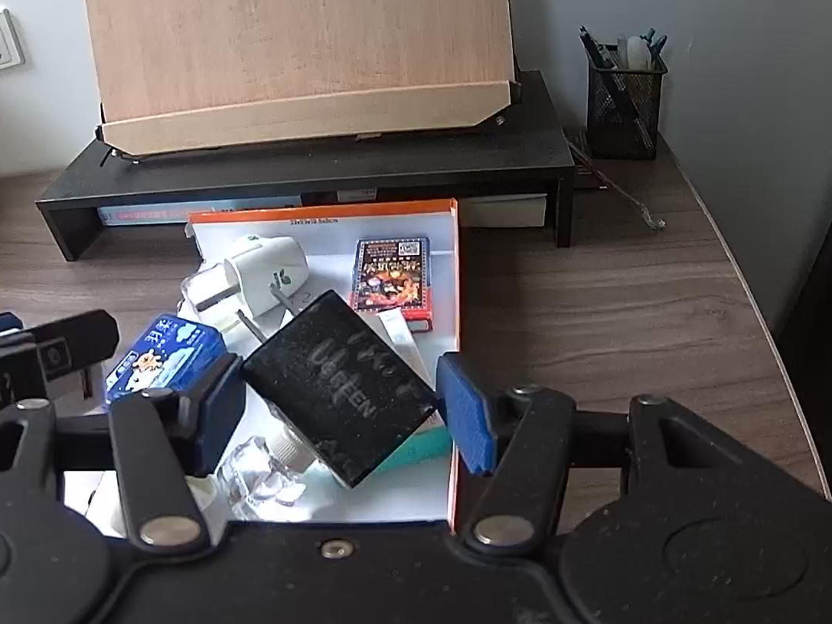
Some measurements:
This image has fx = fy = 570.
Operator: Calling sorted(objects, key=lambda o: o.y) on pixel coordinates with y pointing down, which is first, the black monitor riser or the black rectangular charger?
Robot: the black monitor riser
Operator: Moving at the same steady speed straight from the camera, which could the gripper reach first, the black rectangular charger or the black monitor riser?
Robot: the black rectangular charger
